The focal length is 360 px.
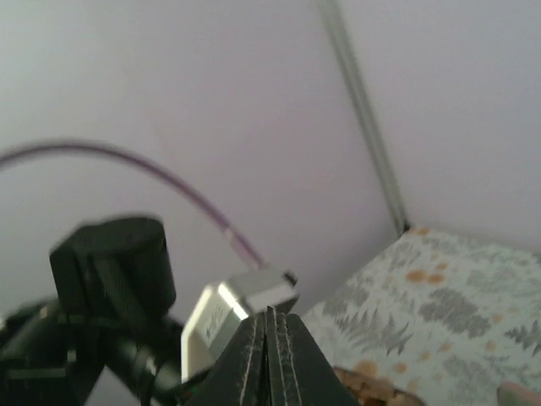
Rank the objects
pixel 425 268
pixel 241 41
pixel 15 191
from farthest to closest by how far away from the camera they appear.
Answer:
pixel 425 268 > pixel 241 41 > pixel 15 191

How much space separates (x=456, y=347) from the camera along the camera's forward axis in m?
0.56

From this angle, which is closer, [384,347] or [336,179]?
[384,347]

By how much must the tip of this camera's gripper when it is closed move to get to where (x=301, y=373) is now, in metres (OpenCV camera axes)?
(0.005, -0.006, -0.033)

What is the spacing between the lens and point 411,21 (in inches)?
24.91

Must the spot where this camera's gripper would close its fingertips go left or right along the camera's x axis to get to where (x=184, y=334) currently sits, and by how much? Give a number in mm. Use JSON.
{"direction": "left", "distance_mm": 46}

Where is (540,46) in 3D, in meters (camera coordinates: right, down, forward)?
(0.367, -0.213, 0.494)

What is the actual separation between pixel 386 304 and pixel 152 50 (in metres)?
0.63

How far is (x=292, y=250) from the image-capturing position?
2.658 feet

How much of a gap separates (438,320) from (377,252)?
0.31 meters

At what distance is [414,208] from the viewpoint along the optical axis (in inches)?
34.78

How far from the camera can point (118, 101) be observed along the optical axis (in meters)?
0.61

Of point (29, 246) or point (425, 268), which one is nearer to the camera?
point (29, 246)

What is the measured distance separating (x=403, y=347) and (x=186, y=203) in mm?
457

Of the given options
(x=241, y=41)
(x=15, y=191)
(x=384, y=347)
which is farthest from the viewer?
(x=241, y=41)

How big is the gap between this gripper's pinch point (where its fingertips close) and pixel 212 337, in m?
0.10

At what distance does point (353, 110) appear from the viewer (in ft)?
2.73

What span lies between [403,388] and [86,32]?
2.417 feet

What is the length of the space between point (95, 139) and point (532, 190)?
0.74 m

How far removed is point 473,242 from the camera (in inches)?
29.81

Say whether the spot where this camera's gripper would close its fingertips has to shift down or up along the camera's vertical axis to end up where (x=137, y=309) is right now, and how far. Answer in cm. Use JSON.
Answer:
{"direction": "down", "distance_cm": 3.3}

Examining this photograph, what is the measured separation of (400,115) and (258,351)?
780mm

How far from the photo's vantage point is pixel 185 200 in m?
0.68

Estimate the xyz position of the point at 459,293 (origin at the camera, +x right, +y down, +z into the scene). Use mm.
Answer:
(340, 162, 652)

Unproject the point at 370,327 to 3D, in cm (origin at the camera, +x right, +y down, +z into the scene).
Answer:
(18.5, 23.1, 66.9)

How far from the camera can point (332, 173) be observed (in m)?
0.83

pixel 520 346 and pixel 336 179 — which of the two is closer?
pixel 520 346
